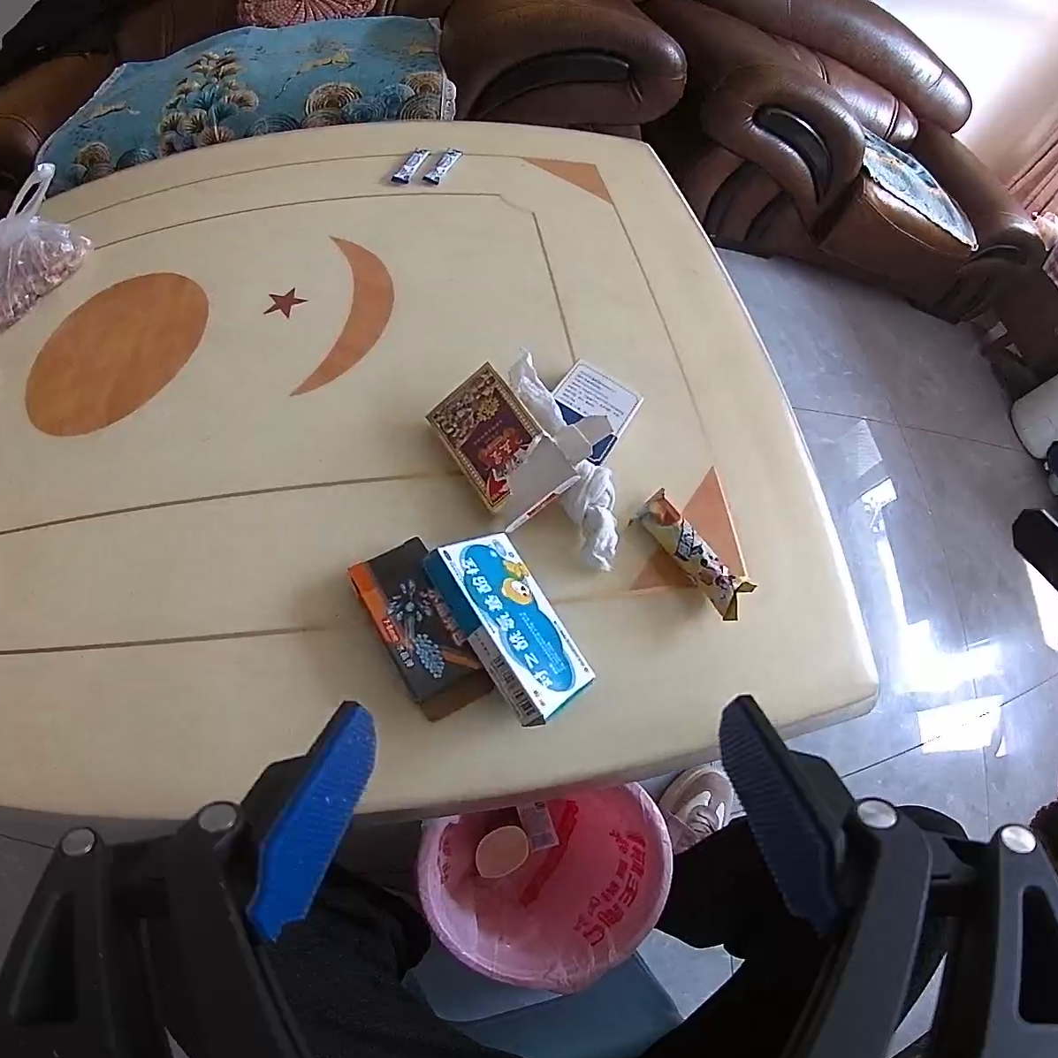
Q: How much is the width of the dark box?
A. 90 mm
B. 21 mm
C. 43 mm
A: C.
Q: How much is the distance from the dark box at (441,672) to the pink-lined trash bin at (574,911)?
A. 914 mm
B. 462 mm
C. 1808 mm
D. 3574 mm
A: B.
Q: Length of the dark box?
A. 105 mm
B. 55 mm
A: A.
